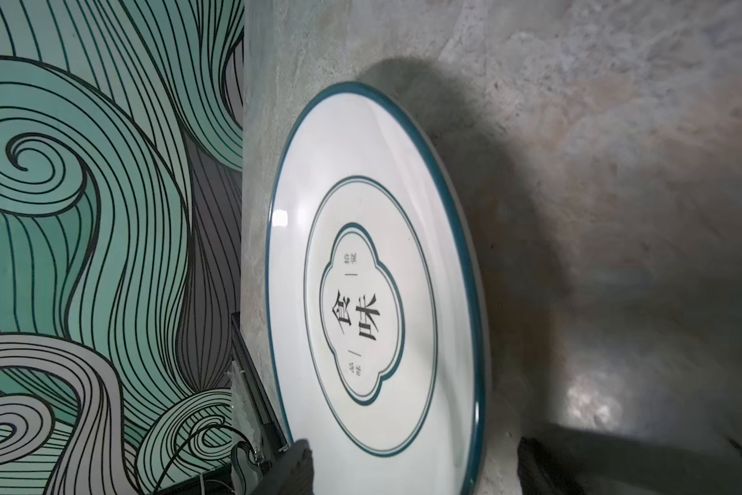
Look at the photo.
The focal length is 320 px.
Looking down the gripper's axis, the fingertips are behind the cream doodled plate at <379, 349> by six centimetres.
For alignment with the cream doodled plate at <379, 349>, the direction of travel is left.
